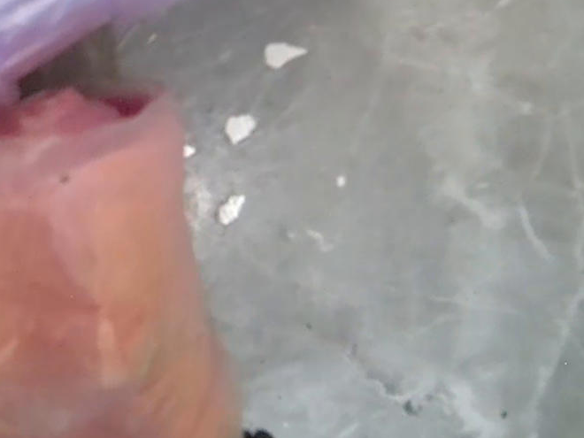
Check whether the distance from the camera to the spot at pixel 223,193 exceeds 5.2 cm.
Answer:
Yes.
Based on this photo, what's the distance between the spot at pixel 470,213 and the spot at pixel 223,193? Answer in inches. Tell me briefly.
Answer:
Between the spot at pixel 470,213 and the spot at pixel 223,193, the distance is 1.8 in.
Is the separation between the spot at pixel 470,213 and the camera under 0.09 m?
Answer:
No.
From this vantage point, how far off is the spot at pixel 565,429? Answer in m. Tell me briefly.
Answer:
The spot at pixel 565,429 has a depth from the camera of 0.156 m.
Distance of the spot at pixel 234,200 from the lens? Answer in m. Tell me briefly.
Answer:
From the lens, the spot at pixel 234,200 is about 0.104 m away.
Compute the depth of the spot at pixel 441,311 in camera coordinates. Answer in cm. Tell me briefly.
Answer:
The spot at pixel 441,311 appears at a camera distance of 13.1 cm.
